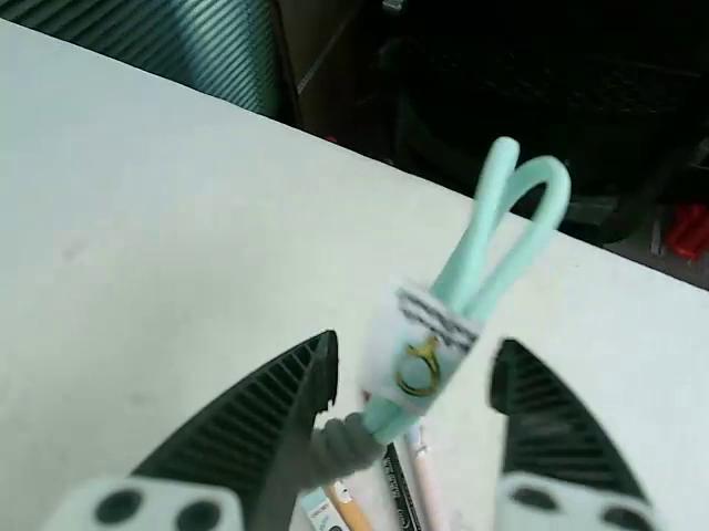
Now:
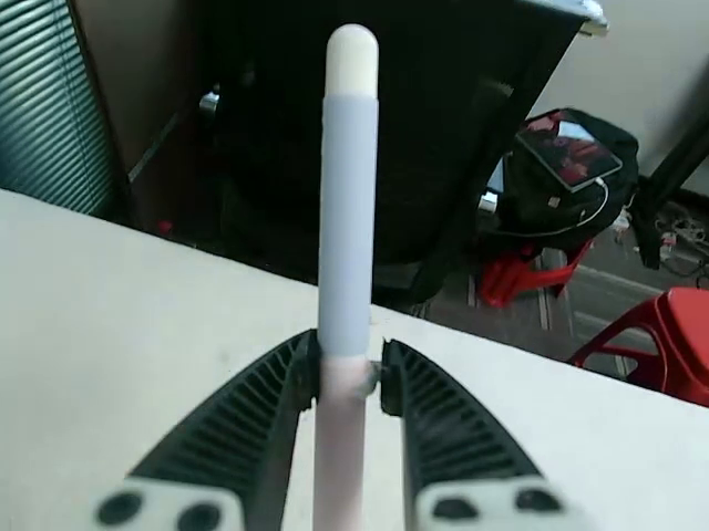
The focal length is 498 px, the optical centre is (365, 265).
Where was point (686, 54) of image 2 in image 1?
out of view
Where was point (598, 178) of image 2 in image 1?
out of view
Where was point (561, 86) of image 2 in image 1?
out of view
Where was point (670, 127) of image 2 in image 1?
out of view
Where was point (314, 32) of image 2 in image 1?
out of view
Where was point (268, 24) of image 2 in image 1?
out of view
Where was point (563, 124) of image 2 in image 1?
out of view
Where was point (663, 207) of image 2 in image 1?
out of view
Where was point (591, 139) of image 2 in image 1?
out of view
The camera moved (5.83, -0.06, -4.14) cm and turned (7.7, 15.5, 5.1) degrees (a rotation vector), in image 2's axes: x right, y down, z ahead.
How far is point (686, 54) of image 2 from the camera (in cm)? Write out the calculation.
Match in image 1: out of view, so can't triangulate
Depth by eye ≈ 187.9 cm
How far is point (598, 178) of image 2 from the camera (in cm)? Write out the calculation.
Match in image 1: out of view, so can't triangulate
Depth by eye ≈ 136.9 cm
